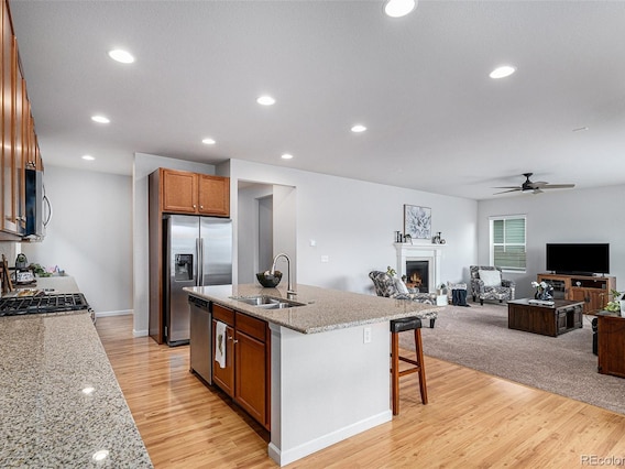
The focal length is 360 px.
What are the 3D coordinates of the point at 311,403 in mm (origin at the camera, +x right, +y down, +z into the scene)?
(-6, 1100, 2332)

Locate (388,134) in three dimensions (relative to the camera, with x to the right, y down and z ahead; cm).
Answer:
(89, -116, 422)

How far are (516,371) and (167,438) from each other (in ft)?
11.4

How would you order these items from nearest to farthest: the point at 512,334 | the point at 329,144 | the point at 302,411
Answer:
the point at 302,411 → the point at 329,144 → the point at 512,334

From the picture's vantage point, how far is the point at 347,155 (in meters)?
5.20

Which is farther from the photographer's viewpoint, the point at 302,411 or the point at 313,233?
the point at 313,233

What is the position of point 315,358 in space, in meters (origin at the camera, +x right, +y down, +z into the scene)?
(0.02, 0.82, 2.36)

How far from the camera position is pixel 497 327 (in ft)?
19.6

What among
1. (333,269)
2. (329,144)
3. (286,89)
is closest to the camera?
(286,89)

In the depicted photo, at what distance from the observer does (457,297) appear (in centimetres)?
826

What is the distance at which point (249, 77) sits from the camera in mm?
2731

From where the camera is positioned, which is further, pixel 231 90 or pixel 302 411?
pixel 231 90

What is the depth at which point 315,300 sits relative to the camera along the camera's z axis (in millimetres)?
2950

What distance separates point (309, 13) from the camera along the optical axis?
6.55 feet

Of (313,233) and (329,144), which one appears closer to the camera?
(329,144)

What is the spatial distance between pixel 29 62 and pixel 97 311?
4.96 metres

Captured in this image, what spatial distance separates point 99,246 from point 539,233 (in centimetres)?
949

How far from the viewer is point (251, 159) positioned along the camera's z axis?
5.35 m

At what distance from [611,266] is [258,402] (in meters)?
8.30

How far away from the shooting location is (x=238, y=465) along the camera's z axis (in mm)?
2174

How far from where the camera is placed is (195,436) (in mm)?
2469

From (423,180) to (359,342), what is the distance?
17.0 feet

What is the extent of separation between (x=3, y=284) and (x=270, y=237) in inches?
190
